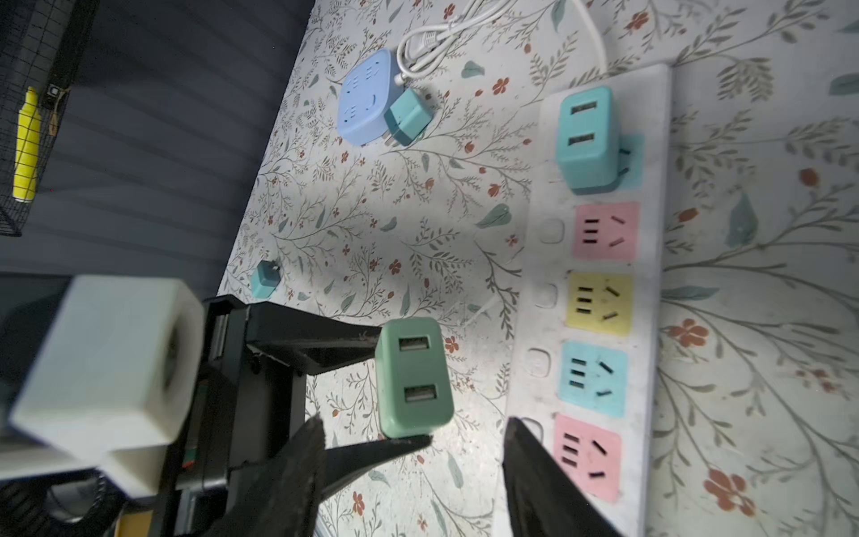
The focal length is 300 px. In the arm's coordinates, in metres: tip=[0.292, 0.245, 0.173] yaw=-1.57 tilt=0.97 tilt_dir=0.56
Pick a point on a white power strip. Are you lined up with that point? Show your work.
White power strip: at (544, 360)
Spot straight below the gripper: (443, 424)
Error right in the image: about 0.008 m
Error up in the image: about 0.021 m
Image right, in the arm's axes = (cos(yaw), sin(yaw)) = (cos(-1.57), sin(-1.57)) = (0.001, -1.000)
Image up, in the arm's axes = (-sin(yaw), cos(yaw)) = (1.000, 0.001)
Move = error right * image right + error up * image up = 0.008 * (0.001, -1.000) + 0.021 * (1.000, 0.001) = (0.021, -0.008) m
Target = tip + move = (0.292, 0.245) + (0.021, -0.008) = (0.313, 0.237) m
Length of the move = sqrt(0.021^2 + (-0.008)^2) = 0.022 m
Lined up (within 0.02 m)? 0.022 >= 0.02, so no
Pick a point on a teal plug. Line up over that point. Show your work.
Teal plug: at (413, 383)
Spot straight below the gripper: (443, 424)
Error right in the image: about -0.010 m
Error up in the image: about 0.013 m
Image right, in the arm's axes = (cos(yaw), sin(yaw)) = (cos(-1.57), sin(-1.57)) = (0.001, -1.000)
Image up, in the arm's axes = (-sin(yaw), cos(yaw)) = (1.000, 0.001)
Move = error right * image right + error up * image up = -0.010 * (0.001, -1.000) + 0.013 * (1.000, 0.001) = (0.013, 0.010) m
Target = tip + move = (0.292, 0.245) + (0.013, 0.010) = (0.305, 0.255) m
Length of the move = sqrt(0.013^2 + 0.010^2) = 0.016 m
Lined up before the move (within 0.02 m)? 0.016 < 0.02, so yes
